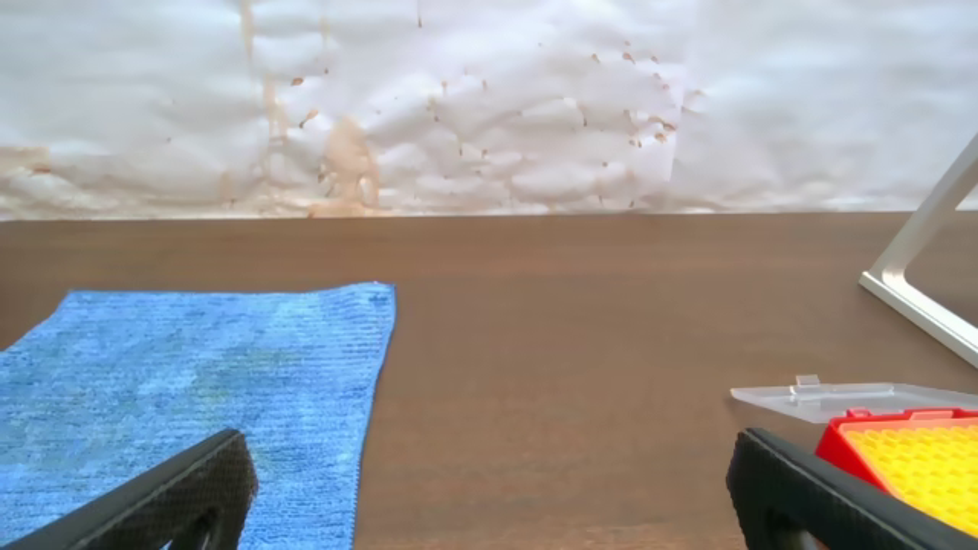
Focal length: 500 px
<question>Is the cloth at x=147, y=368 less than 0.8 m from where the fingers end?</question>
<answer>yes</answer>
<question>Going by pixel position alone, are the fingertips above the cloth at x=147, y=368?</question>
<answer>no</answer>
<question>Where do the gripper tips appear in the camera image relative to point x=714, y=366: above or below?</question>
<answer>below</answer>
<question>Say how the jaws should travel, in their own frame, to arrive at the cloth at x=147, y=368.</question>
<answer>left: 0.258 m; down: 0.148 m; forward: 0.207 m</answer>
